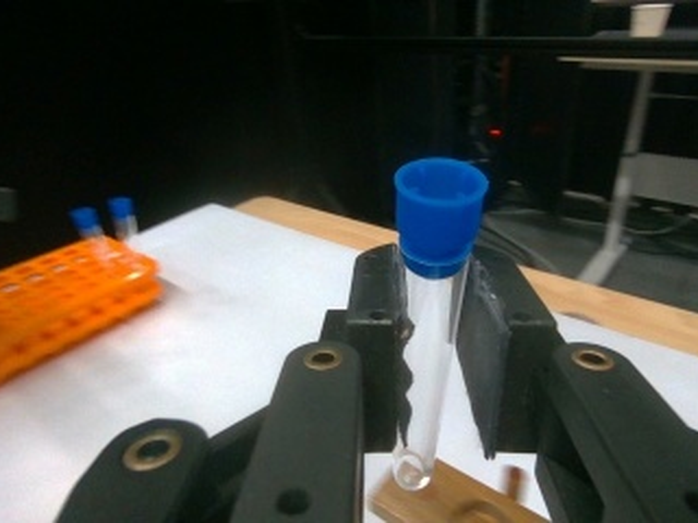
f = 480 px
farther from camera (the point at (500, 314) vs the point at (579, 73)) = the point at (579, 73)
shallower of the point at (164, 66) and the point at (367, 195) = the point at (164, 66)
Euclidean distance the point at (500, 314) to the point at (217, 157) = 1.54 m
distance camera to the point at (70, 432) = 0.37 m
